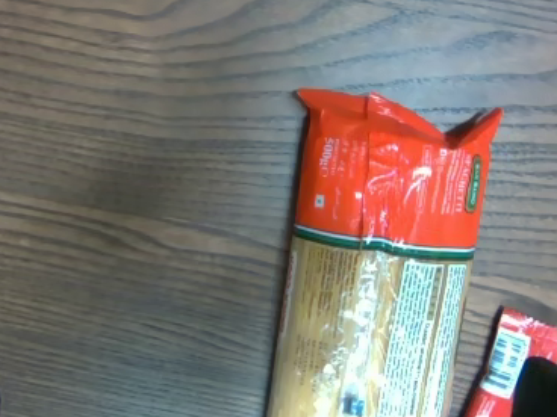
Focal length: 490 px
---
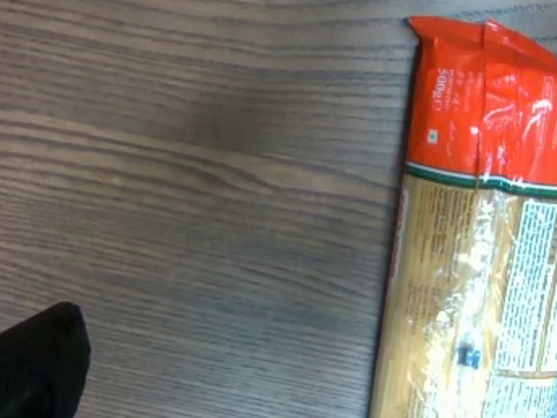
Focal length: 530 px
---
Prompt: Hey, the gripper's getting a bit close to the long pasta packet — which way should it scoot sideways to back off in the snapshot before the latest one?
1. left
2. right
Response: 1.

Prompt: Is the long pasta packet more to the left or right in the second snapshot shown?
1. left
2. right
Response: 2.

